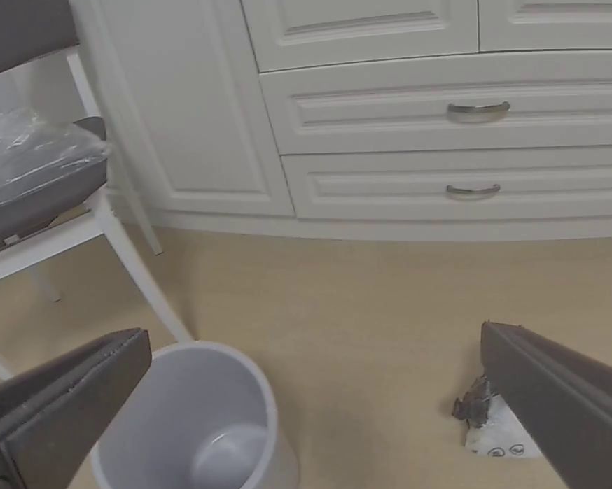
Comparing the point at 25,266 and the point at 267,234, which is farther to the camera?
the point at 267,234

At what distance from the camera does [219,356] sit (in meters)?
0.468

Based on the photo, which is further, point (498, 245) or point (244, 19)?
point (498, 245)

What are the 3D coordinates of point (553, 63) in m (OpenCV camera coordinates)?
(0.411, -0.274, 0.469)

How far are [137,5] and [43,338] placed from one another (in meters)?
0.829

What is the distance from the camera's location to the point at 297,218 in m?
0.883

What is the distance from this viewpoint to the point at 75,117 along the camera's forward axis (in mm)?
835

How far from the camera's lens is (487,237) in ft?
2.569

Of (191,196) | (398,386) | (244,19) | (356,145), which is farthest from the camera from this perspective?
(191,196)

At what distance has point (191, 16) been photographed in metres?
0.568

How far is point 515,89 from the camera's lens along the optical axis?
52.0 centimetres

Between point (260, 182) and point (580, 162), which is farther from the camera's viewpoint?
point (260, 182)

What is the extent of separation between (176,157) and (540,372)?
883 mm

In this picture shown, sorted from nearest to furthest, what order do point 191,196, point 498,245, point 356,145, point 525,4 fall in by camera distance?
point 525,4 → point 356,145 → point 498,245 → point 191,196

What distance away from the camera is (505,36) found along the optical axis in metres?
0.467

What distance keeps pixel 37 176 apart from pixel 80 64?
36.6 centimetres

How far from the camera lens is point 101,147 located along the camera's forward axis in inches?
19.26

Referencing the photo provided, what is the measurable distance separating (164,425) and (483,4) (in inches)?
31.50

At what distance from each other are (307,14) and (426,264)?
574 mm

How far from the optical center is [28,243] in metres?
0.453

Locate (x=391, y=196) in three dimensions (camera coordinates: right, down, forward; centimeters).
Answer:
(18.3, -9.8, 76.2)

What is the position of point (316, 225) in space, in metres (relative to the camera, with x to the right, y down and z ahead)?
(0.027, -0.045, 0.887)

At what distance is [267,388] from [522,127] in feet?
1.903
